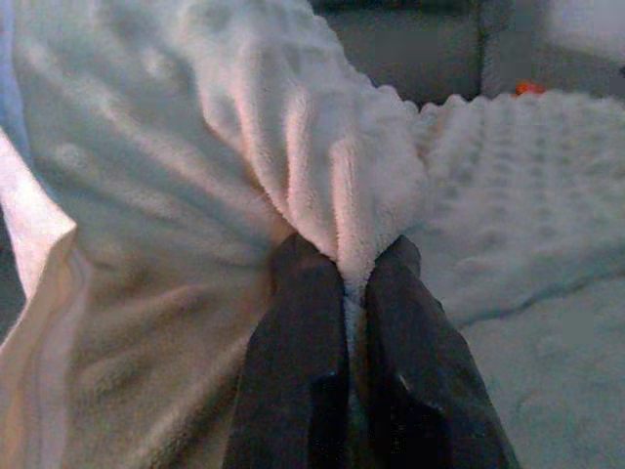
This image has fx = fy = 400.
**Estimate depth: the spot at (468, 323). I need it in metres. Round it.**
0.10

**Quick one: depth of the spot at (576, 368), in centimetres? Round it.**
9

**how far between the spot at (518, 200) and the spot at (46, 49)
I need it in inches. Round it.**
6

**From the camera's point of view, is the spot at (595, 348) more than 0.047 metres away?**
Yes.

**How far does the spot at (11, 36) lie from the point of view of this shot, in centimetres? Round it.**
10

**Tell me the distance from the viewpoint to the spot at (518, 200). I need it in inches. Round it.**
5

